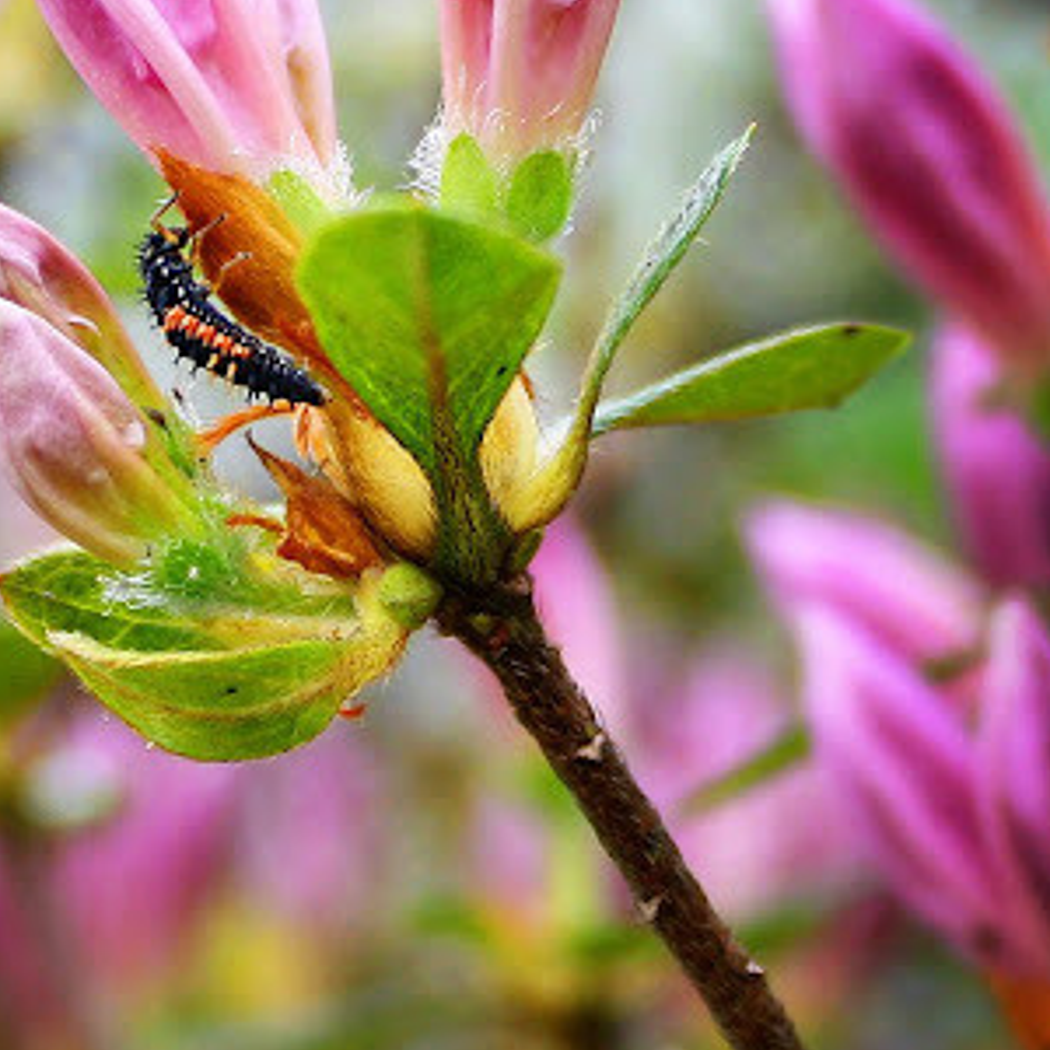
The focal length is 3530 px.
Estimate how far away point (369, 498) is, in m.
0.150
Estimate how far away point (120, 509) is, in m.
0.152
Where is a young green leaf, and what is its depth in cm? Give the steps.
Position in the image: (204, 652)
Edges: (12, 617), (390, 666)
Size in pixels = sqrt((390 - 12)^2 + (666 - 617)^2) = 381 px
Physical size ≈ 1.6 cm
Depth = focal length * physical size / size in pixels = 3530 * 1.6 / 381 = 14.8 cm
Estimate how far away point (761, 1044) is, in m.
0.148
